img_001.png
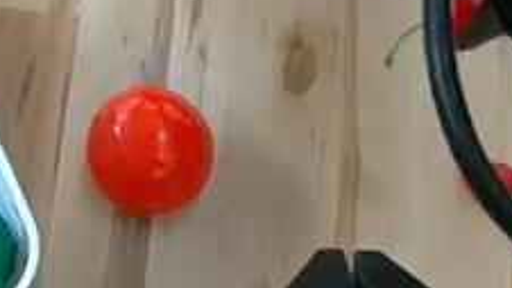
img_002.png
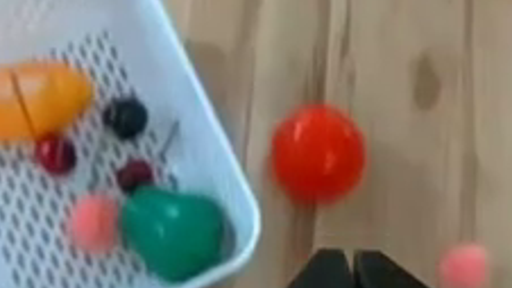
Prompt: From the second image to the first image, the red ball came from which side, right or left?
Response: right

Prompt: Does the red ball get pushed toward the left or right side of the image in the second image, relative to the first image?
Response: right

